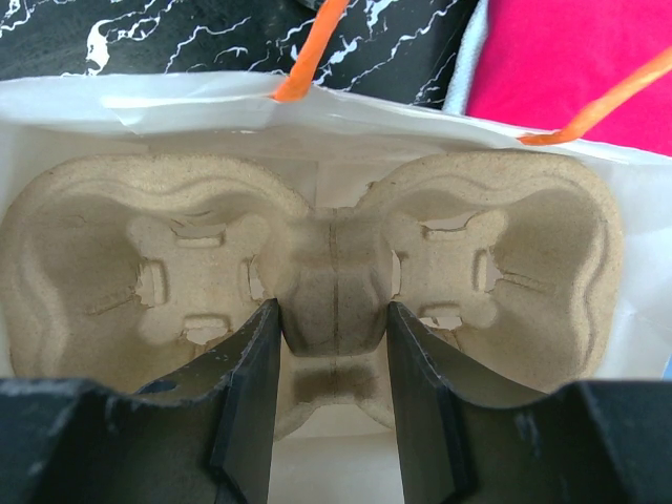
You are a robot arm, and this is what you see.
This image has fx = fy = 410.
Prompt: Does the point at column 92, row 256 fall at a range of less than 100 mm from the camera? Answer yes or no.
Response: no

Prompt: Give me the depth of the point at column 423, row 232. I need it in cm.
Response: 17.5

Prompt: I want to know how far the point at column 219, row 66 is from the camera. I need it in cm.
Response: 32.9

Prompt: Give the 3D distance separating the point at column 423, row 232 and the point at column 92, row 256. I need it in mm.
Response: 126

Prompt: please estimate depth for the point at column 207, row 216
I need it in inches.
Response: 5.9

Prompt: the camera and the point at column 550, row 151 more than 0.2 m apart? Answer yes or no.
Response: no

